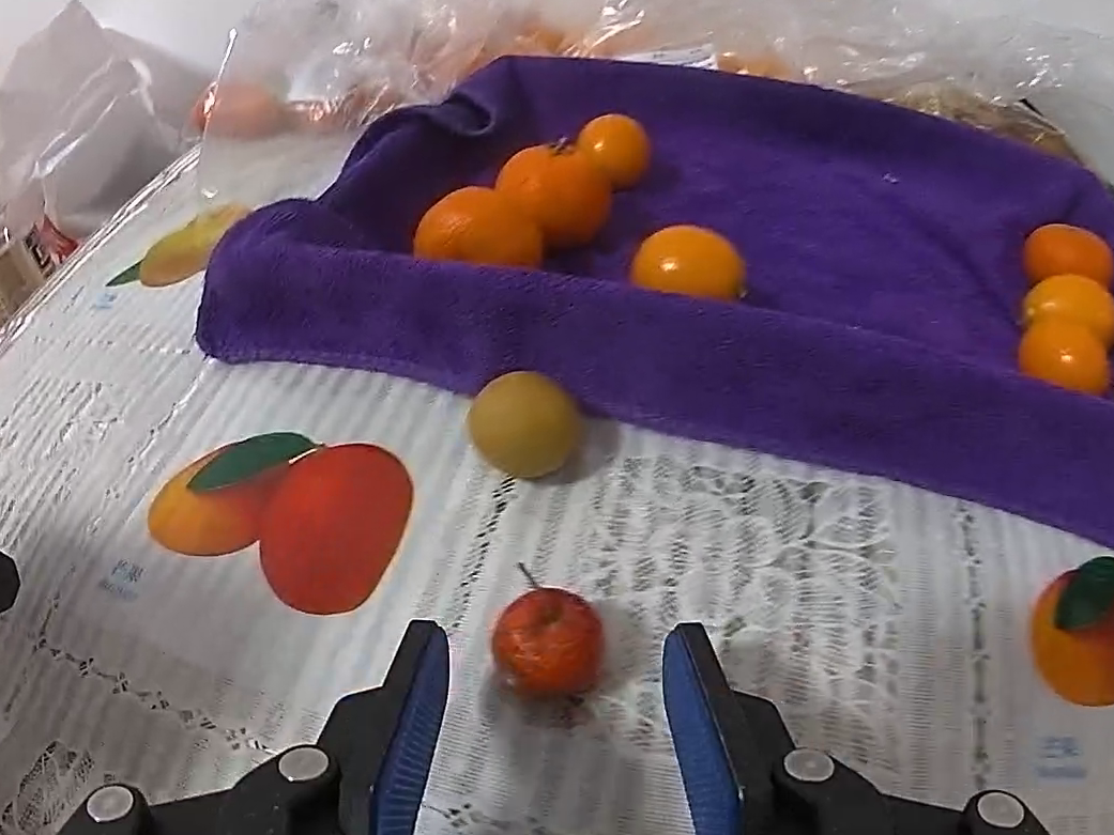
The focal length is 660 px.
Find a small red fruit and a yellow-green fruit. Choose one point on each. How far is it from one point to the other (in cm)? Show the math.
Small red fruit: pixel (547, 642), depth ≈ 12.5 cm
Yellow-green fruit: pixel (523, 424), depth ≈ 15.7 cm
Offset across the image ≈ 4.5 cm
Depth offset = 15.7 - 12.5 = 3.2 cm
Total distance = √(offset across the image² + depth offset²) = √(4.5² + 3.2²) = 5.5 cm
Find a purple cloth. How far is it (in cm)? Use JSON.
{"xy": [810, 366], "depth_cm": 15.2}
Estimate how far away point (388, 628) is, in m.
0.147
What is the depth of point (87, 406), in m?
0.204
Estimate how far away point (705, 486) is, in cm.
16.6
